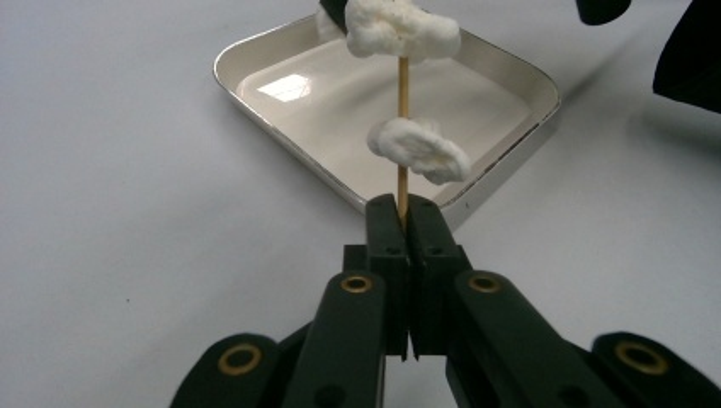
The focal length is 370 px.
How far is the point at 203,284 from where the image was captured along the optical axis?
0.14 metres

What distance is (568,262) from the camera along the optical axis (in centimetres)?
15.7

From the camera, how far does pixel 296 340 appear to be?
67 millimetres

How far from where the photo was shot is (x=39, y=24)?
0.23 metres

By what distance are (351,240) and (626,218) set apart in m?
0.13

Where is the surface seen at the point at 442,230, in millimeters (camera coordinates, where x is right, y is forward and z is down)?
(19, 84, 6)

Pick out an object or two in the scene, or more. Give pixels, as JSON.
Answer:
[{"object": "thin wooden skewer", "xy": [403, 90]}]

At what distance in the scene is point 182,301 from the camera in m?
0.13

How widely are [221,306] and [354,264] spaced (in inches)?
2.85

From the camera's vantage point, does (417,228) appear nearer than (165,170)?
Yes

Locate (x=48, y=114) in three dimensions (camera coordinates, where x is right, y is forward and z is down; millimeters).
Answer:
(-157, 184, -45)

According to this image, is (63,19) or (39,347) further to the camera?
(63,19)

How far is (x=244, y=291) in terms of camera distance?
0.14 metres

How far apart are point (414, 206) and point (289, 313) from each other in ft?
0.22

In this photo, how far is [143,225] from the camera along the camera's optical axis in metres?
0.15

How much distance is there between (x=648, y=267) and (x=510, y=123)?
0.10 m

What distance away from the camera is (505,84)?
22.9cm

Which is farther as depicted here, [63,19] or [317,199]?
[63,19]
